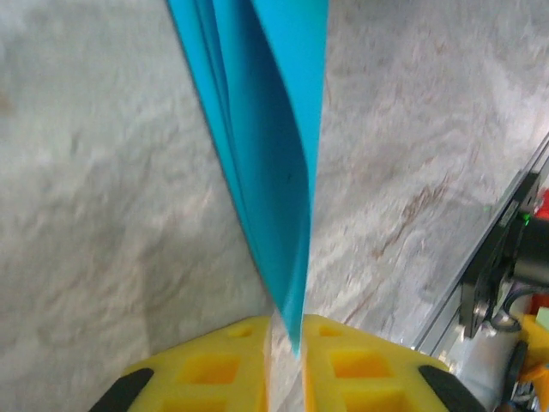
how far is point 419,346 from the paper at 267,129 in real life 7.5 inches
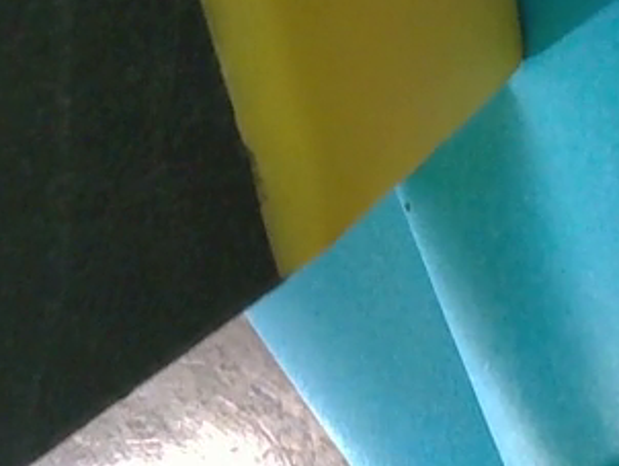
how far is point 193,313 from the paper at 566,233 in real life 1.7 inches
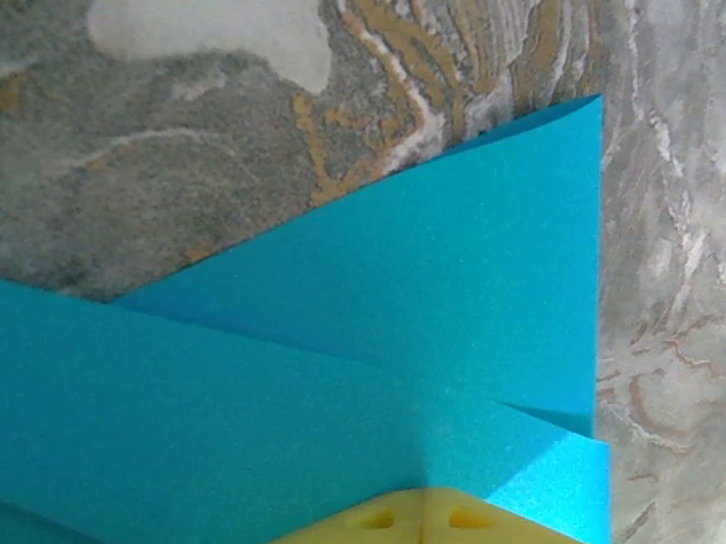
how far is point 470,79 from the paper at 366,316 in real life 1.2 inches
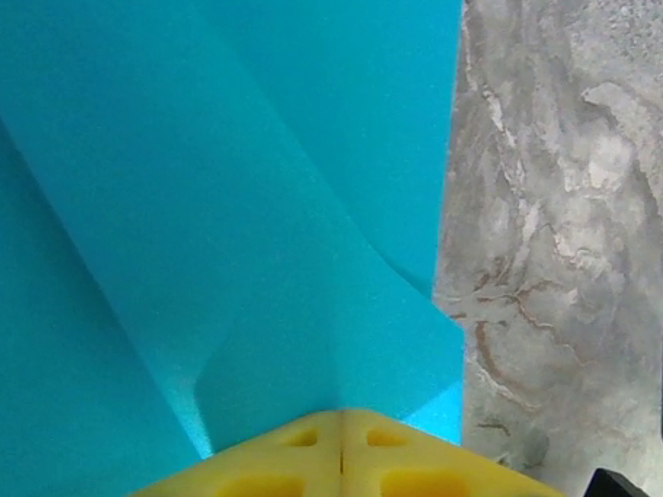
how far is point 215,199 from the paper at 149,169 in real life 0.4 inches
